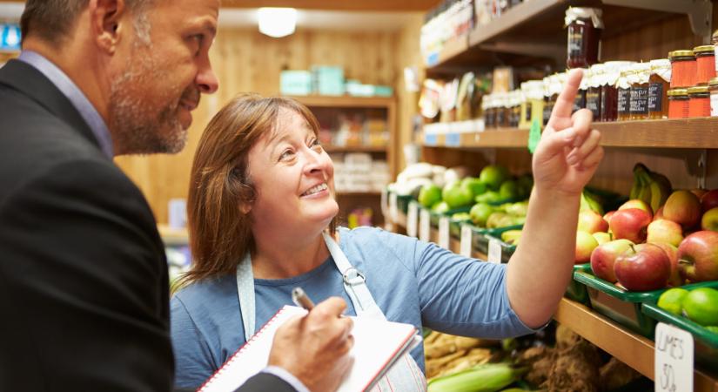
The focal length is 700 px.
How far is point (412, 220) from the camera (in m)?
3.37
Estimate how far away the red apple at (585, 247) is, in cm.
170.4
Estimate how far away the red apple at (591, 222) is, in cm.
185.4
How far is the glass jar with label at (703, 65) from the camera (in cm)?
139.3
